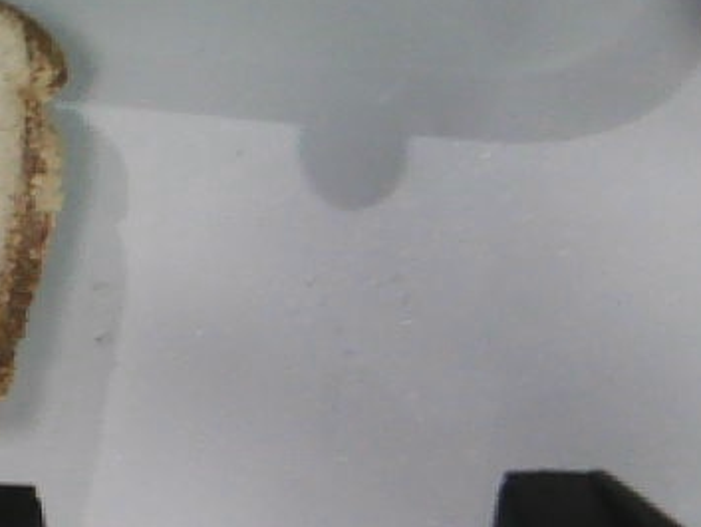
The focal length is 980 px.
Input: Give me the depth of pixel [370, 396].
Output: approx. 25.9 cm
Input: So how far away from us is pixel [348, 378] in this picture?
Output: approx. 26.2 cm
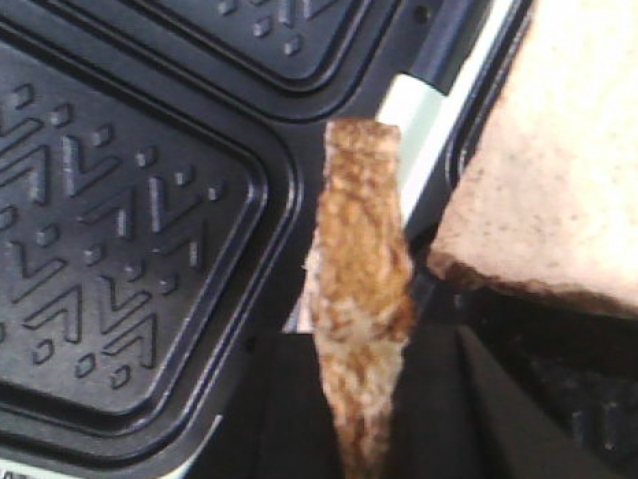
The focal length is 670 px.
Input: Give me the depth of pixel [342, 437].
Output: approx. 9.4 cm
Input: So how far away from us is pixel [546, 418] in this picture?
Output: approx. 8.9 cm
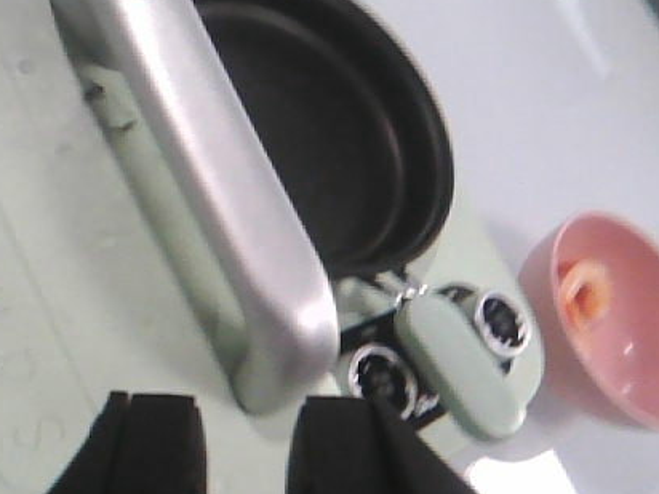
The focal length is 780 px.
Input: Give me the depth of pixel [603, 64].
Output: approx. 72.2 cm
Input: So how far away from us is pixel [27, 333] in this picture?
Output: approx. 19.3 cm
